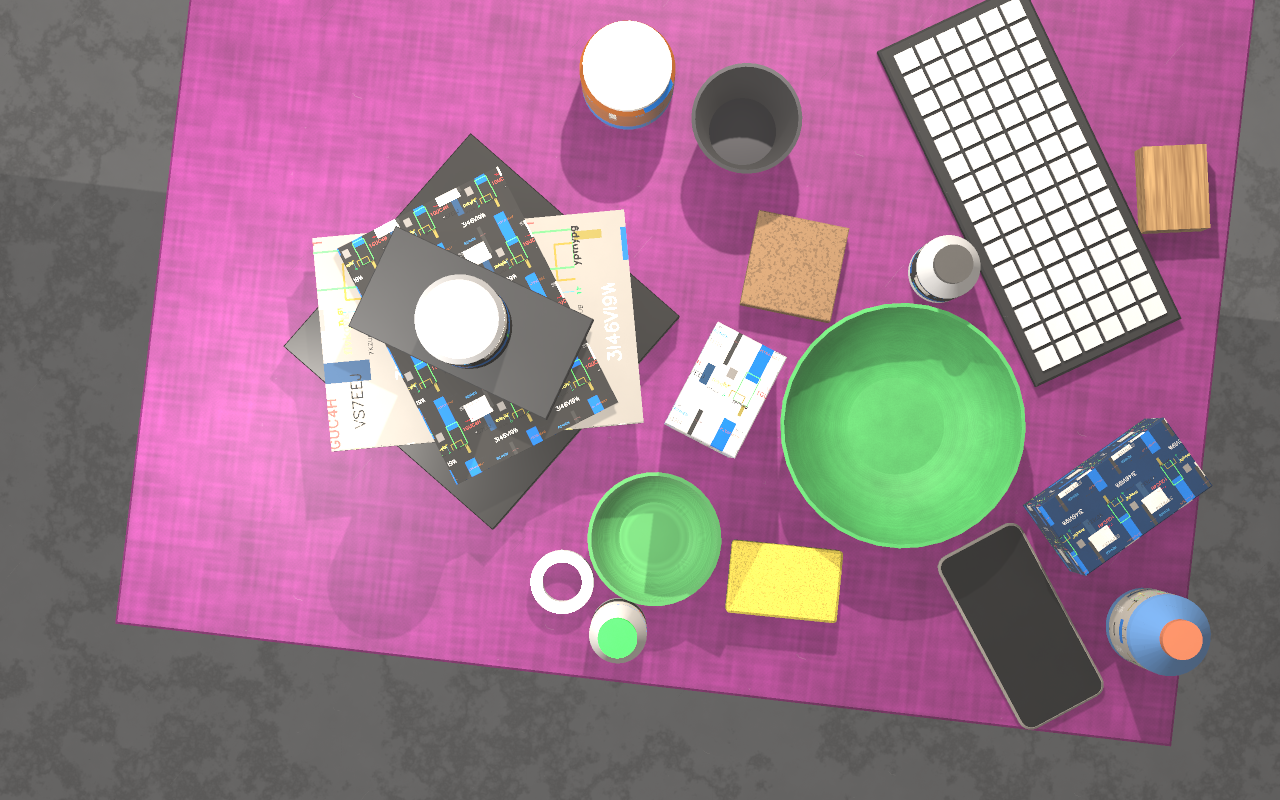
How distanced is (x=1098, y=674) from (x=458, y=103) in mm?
696

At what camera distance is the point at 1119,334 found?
2143mm

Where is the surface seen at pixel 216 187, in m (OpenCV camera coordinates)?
(-0.345, -0.173, 2.162)

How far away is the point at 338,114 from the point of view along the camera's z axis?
2163 mm

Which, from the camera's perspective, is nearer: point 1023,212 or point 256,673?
point 1023,212

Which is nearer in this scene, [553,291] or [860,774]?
[553,291]

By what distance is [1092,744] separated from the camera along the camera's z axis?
295.9 cm

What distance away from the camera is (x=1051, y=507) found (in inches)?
81.69

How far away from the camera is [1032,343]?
2.143 meters

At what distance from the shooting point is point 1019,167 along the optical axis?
2.145m

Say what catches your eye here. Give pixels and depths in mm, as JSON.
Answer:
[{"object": "phone", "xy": [1020, 626], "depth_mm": 2148}]

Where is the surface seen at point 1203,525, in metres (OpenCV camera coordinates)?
(0.629, 0.140, 2.963)

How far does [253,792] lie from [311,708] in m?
0.114

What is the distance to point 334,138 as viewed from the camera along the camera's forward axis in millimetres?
2163

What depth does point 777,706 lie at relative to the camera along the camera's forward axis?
2960 millimetres

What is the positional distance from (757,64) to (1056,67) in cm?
25.8

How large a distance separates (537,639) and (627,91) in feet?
1.481
